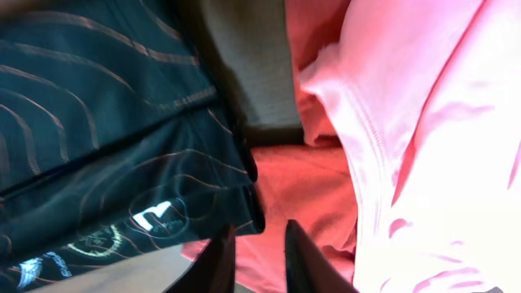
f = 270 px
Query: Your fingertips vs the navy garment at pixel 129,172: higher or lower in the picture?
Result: The fingertips are lower in the picture.
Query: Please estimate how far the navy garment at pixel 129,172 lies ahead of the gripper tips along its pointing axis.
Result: Looks like 6.6 centimeters.
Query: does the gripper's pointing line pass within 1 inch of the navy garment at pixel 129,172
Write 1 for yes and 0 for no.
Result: 0
